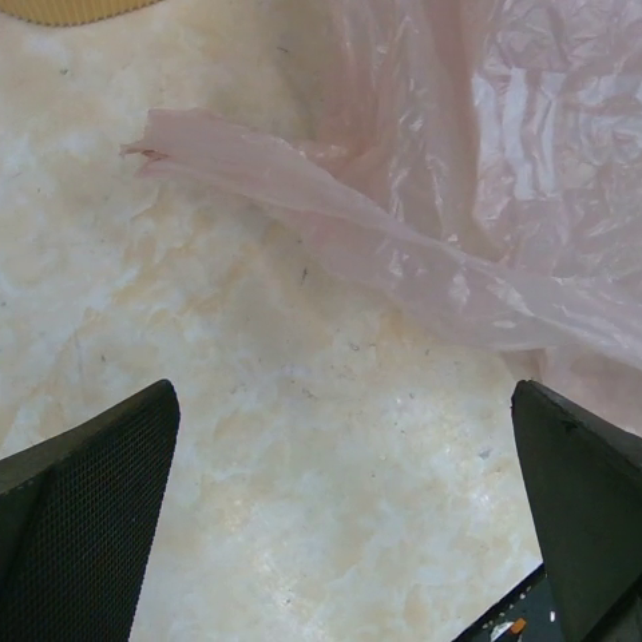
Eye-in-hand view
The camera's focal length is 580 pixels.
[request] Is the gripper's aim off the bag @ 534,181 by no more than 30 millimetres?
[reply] No
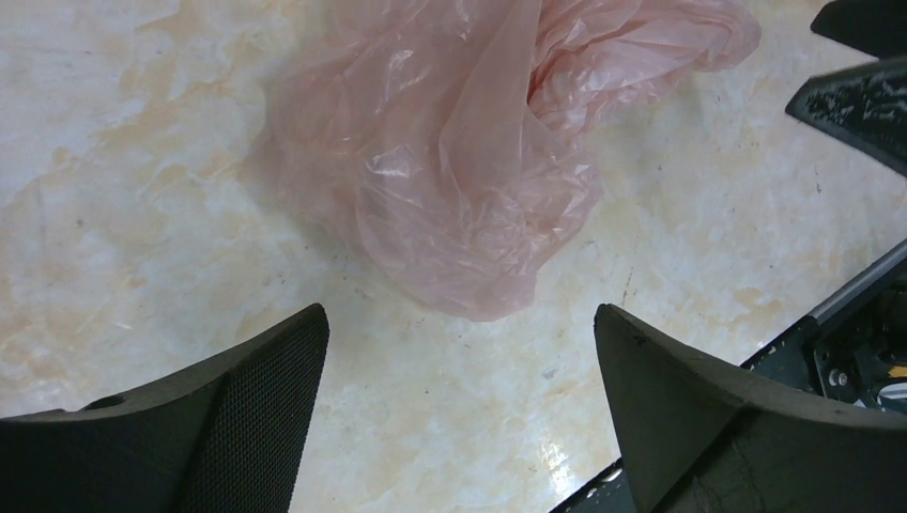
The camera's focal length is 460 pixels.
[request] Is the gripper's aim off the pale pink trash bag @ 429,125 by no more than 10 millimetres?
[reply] No
